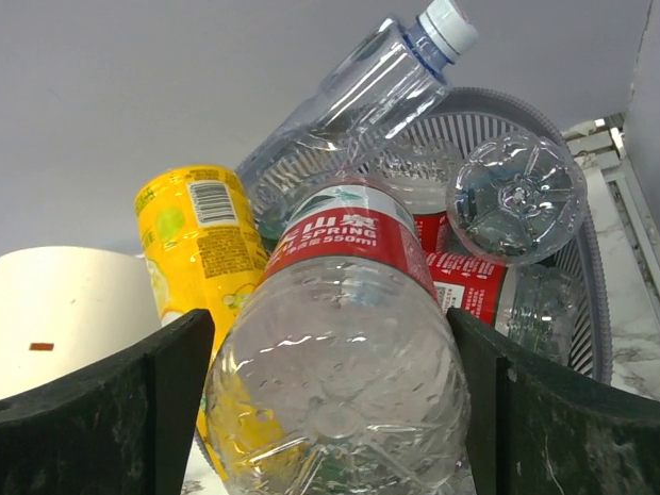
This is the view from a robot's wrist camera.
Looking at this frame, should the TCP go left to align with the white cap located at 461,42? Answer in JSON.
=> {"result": false}
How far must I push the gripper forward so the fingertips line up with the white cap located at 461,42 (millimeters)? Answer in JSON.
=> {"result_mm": 152}
